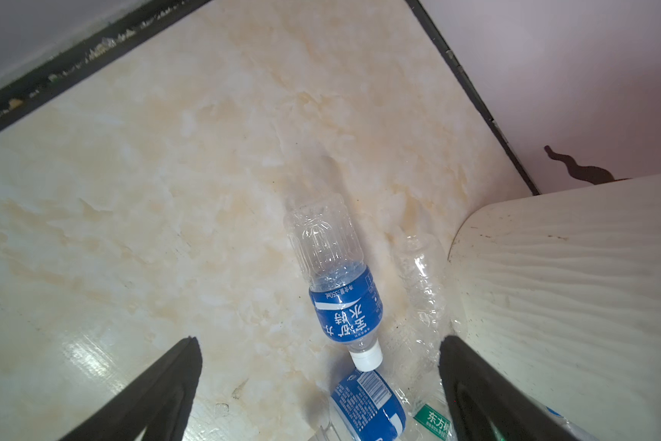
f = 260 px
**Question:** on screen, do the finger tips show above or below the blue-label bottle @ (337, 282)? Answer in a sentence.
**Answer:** In the image, the finger tips are below the blue-label bottle @ (337, 282).

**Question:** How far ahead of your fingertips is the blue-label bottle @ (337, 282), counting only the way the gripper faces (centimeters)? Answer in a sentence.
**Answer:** Looking down the gripper's axis, the fingertips are behind the blue-label bottle @ (337, 282) by 11.3 cm.

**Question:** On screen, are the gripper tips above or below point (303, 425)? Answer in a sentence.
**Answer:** The gripper tips appear above point (303, 425) in the image.

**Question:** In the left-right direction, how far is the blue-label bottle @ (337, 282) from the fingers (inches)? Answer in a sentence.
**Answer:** Laterally, the blue-label bottle @ (337, 282) lies away from the gripper tips by 0.8 in to the right.

